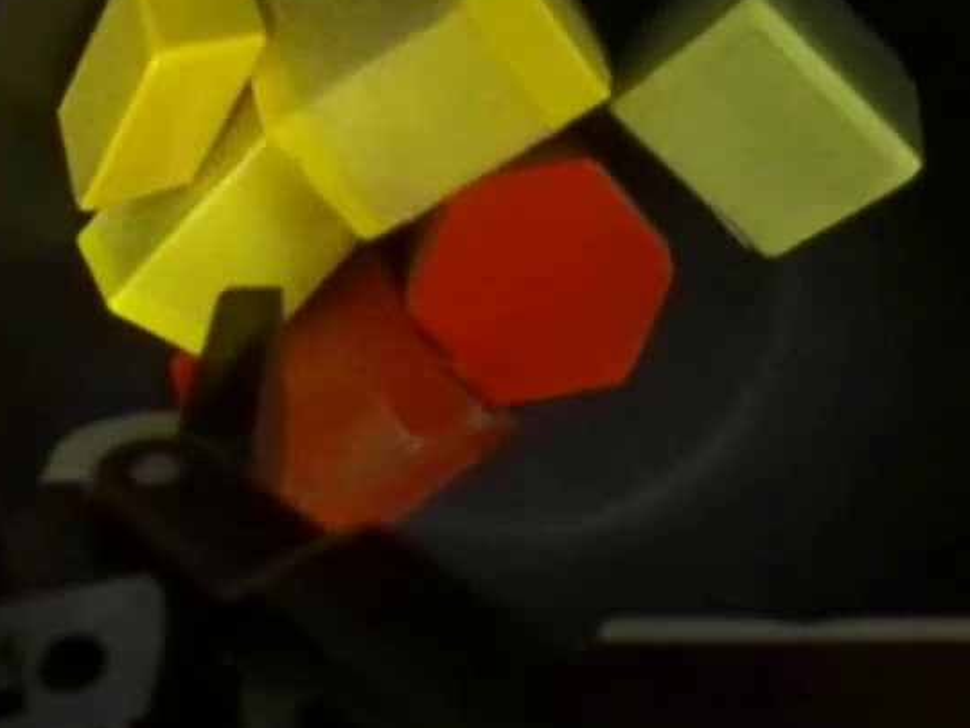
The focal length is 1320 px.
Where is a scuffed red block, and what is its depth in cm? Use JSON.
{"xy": [541, 270], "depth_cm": 18.1}
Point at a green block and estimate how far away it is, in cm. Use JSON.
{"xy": [773, 105], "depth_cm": 17.5}
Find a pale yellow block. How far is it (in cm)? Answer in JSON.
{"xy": [173, 45], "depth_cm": 15.9}
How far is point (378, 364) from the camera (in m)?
0.178
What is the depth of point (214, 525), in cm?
10.6
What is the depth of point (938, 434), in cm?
20.9
